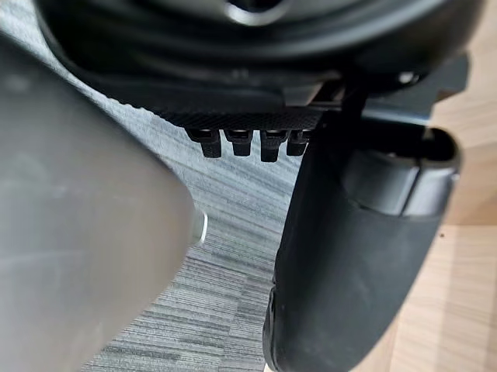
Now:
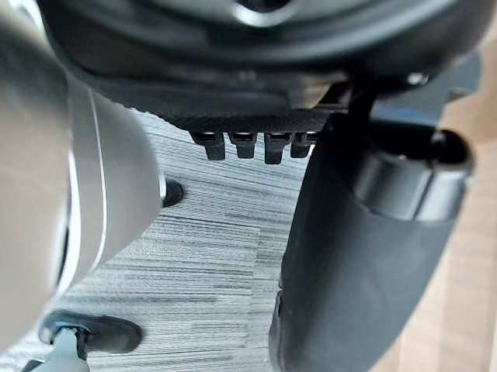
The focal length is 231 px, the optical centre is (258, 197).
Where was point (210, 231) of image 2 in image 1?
[191, 271]
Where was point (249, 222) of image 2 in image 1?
[236, 266]
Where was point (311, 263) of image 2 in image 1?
on the gripper
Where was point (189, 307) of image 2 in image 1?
[143, 363]
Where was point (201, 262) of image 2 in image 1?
[171, 307]
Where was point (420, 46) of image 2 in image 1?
on the gripper
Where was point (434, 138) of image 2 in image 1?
on the gripper
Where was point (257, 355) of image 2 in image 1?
out of view
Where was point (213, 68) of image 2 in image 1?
on the gripper
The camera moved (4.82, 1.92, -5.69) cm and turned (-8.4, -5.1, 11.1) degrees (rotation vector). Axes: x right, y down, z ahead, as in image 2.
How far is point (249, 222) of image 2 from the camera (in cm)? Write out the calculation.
Same point in image 1: (236, 266)
Lens distortion: small
Without the rotation = (236, 266) rotated by (8.4, 5.1, -11.1) degrees = (267, 231)
Disparity in x = 267 - 249 = 18 px
Pixels from centre = 267 - 258 = 9 px
Depth = (focal length × move right - pixels from centre × move ahead) / disparity = (231 × 4.82 - 9 × (-5.69)) / 18 = (1113.42 - (-51.21)) / 18 = 1164.63 / 18 = 64.7 cm
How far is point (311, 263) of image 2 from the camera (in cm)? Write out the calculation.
Same point in image 1: it moves with the camera, so can't triangulate
Estimated depth ≈ 5.7 cm
